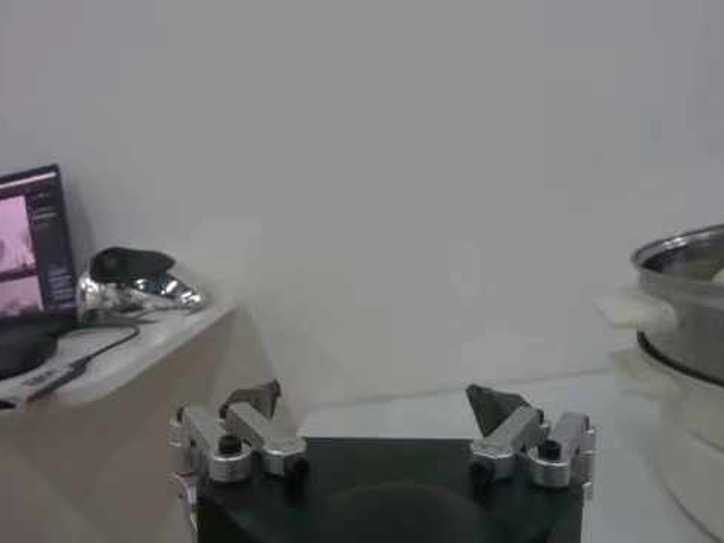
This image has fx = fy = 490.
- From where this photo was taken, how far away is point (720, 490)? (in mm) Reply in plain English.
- Close to 363 mm.
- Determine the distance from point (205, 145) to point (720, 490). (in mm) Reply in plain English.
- Estimated: 731 mm.
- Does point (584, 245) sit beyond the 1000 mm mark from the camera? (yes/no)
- no
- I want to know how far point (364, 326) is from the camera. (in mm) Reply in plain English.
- Close to 756 mm.
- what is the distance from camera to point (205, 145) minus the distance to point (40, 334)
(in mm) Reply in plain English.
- 125 mm.
